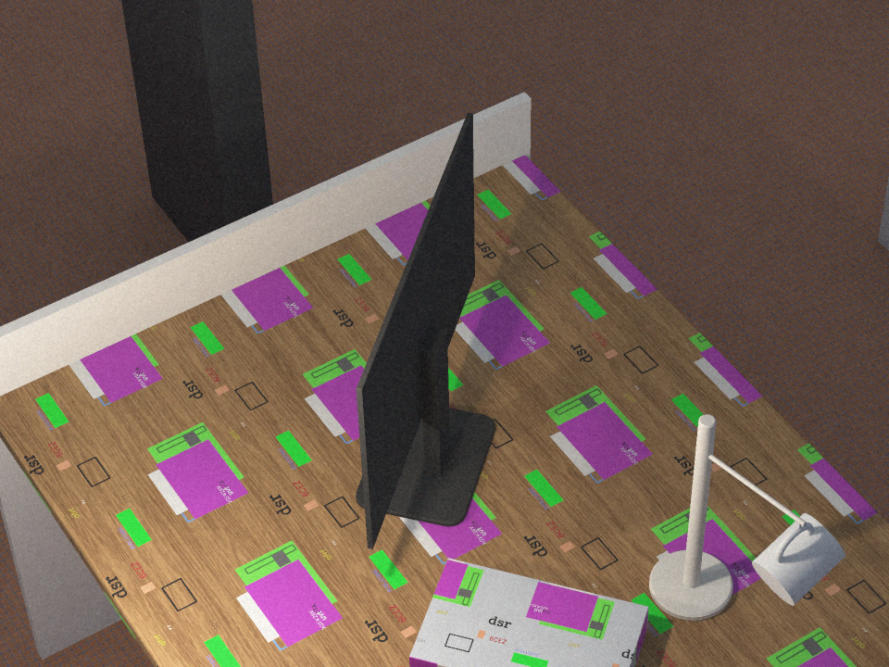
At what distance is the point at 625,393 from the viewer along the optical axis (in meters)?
3.573

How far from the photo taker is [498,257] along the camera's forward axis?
3.779m

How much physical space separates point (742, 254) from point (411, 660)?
179.7 centimetres

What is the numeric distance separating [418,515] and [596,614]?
33.6 centimetres

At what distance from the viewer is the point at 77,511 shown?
343.5 centimetres

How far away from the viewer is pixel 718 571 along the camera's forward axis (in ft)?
10.894

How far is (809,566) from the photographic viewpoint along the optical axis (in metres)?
3.013

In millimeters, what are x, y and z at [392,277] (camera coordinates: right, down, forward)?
(-86, -92, 3752)

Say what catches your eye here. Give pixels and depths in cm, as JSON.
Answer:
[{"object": "monitor", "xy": [420, 372], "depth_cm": 328.9}]

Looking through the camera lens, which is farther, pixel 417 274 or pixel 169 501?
pixel 169 501

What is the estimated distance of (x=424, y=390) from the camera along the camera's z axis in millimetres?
3316

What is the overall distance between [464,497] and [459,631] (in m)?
0.276

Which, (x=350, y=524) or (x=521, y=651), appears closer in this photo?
(x=521, y=651)

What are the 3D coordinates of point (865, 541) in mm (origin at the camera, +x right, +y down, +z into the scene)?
(619, 306, 3369)

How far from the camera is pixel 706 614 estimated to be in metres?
3.271

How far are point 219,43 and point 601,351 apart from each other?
1030 mm

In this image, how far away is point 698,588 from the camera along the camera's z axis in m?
3.300

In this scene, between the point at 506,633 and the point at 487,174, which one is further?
the point at 487,174
